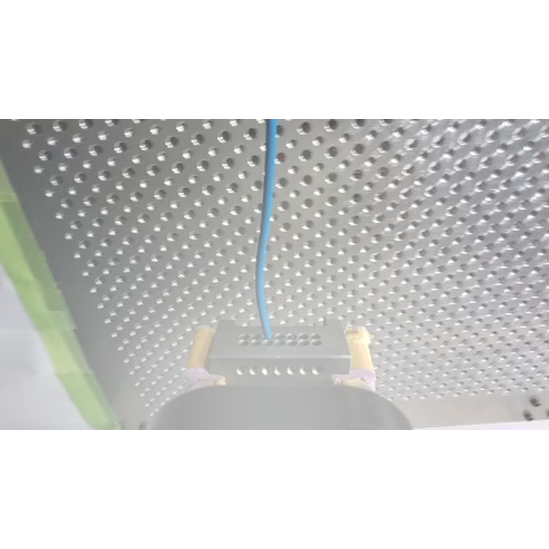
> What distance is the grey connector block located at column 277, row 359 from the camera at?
4.3 inches
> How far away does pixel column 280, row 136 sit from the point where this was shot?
11.6 inches
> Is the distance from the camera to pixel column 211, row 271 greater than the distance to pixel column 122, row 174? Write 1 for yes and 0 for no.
1
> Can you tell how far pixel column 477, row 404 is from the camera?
19.2 inches
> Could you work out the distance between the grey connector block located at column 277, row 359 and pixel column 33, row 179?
11.9 inches
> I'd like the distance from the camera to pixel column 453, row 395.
18.8 inches
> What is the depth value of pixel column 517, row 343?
16.7 inches
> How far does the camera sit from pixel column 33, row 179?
12.4 inches
